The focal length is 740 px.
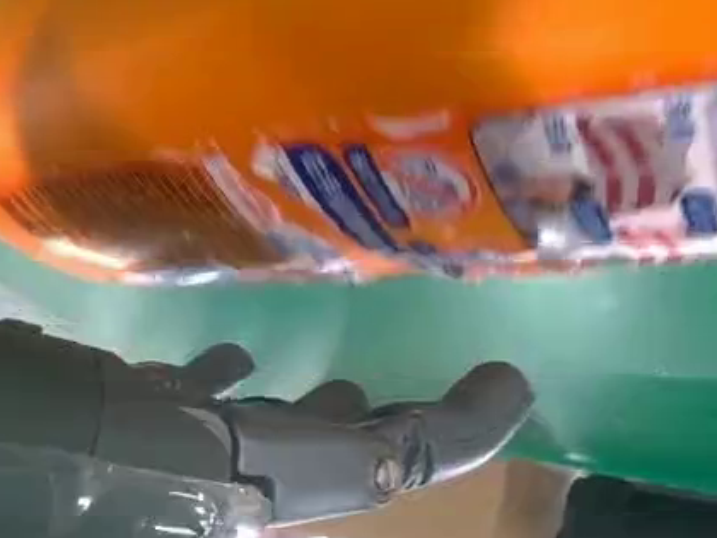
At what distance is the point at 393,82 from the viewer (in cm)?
9.6

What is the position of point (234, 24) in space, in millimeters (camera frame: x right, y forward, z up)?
(-18, 106, 36)

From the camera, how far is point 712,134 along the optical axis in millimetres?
86

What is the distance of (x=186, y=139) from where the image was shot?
4.69 inches

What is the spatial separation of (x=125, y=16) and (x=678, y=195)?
0.09 meters

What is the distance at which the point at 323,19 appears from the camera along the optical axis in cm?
9.8

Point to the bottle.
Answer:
(497, 28)

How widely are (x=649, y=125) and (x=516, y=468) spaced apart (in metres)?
0.61

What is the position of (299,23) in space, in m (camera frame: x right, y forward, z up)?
(-0.008, 0.100, 0.034)

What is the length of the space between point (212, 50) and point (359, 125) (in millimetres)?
26

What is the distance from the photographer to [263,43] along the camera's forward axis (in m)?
0.10

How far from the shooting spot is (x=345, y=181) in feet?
0.37

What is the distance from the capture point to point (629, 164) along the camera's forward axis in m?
0.09

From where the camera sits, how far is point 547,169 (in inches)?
3.88

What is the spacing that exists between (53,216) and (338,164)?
7.3cm

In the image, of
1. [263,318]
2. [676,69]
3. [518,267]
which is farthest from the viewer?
[263,318]

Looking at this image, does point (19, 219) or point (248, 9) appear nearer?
point (248, 9)

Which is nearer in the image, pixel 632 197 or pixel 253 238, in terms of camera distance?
pixel 632 197
